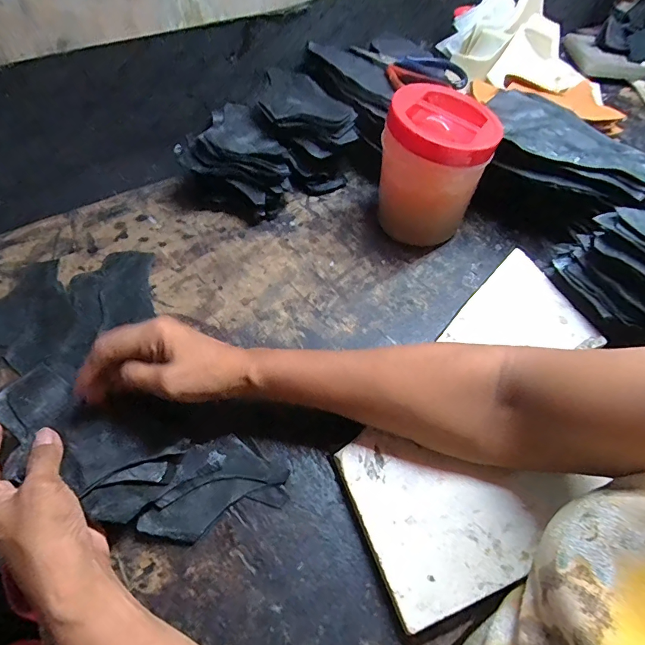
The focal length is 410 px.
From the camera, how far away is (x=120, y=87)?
538 mm

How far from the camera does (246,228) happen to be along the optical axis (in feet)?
1.732

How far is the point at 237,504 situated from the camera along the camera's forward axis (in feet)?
1.095

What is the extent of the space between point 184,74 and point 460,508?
624 mm

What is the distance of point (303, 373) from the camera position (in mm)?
326

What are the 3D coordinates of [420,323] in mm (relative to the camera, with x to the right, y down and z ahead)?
(108, 1, 448)

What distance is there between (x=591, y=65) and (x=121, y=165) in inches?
35.58

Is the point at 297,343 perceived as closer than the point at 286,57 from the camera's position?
Yes

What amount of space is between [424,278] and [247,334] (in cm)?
21.8

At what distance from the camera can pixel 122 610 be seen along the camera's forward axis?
10.10 inches

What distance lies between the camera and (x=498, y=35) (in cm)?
64.6

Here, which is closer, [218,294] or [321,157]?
[218,294]

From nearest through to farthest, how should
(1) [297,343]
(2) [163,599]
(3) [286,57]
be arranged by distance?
(2) [163,599]
(1) [297,343]
(3) [286,57]

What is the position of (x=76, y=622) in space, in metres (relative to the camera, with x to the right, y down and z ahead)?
(-0.147, 0.179, 0.242)

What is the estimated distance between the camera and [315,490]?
13.56 inches

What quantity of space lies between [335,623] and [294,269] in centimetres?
34.8

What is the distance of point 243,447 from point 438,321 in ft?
0.805

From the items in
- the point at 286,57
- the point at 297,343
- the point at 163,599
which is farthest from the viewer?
the point at 286,57

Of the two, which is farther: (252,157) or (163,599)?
(252,157)

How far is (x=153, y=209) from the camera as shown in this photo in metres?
0.549

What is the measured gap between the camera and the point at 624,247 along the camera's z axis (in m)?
0.380

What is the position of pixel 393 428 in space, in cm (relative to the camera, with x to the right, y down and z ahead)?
(5.7, 8.5, 32.6)

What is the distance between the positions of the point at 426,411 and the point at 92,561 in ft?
0.828
